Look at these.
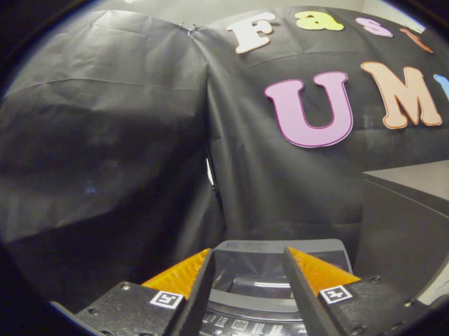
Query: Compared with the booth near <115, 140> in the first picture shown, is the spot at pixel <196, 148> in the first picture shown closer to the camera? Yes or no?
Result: no
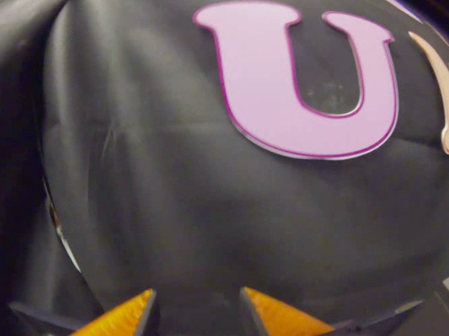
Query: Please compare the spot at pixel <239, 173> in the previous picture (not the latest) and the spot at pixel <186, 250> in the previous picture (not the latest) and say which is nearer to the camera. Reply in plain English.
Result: The spot at pixel <186, 250> in the previous picture (not the latest) sits closer.
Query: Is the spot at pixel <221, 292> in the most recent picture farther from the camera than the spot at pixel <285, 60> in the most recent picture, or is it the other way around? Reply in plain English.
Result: The spot at pixel <221, 292> in the most recent picture is deeper.
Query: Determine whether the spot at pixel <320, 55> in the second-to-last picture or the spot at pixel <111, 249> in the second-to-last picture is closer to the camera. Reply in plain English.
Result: The spot at pixel <111, 249> in the second-to-last picture.
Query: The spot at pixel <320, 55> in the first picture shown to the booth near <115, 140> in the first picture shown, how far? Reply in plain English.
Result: Around 0.64 m, point to point.
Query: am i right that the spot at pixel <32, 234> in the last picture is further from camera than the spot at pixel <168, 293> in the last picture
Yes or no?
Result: no
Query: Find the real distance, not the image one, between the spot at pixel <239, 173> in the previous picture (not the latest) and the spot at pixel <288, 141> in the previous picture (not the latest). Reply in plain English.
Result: ~0.20 m
